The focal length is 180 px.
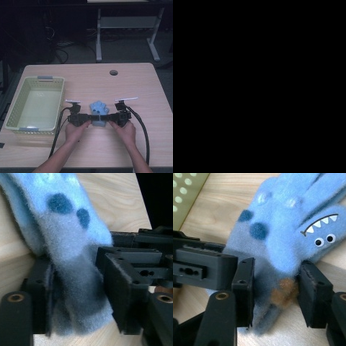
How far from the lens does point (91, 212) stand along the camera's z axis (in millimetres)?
113

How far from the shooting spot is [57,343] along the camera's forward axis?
0.109 m

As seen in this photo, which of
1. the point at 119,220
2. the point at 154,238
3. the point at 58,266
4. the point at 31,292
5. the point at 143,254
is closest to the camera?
the point at 31,292

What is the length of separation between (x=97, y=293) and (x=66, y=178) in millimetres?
69

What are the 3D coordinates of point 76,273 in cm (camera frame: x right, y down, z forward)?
(-0.5, 0.7, 9.0)

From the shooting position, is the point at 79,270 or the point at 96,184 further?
the point at 96,184

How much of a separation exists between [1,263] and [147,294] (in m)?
0.067

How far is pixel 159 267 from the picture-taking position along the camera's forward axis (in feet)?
0.365

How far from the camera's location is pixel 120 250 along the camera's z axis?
108 mm

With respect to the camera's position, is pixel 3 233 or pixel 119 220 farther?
pixel 119 220

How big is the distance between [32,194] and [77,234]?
0.096 feet

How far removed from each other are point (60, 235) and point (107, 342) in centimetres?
11.1

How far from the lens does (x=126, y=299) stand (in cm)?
7.1

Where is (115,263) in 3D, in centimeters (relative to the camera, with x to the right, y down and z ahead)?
(1.3, 0.2, 8.6)

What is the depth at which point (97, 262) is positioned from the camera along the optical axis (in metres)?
0.107

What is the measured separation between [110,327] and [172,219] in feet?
1.323

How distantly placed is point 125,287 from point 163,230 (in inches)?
5.07

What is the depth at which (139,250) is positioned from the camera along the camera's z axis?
0.369ft

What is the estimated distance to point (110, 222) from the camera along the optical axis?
22.1cm

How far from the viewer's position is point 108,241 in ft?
0.410

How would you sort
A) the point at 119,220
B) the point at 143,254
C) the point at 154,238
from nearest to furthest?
the point at 143,254, the point at 154,238, the point at 119,220

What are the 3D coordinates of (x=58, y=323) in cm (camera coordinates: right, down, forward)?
(-1.4, 3.2, 9.1)

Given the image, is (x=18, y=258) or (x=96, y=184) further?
(x=96, y=184)
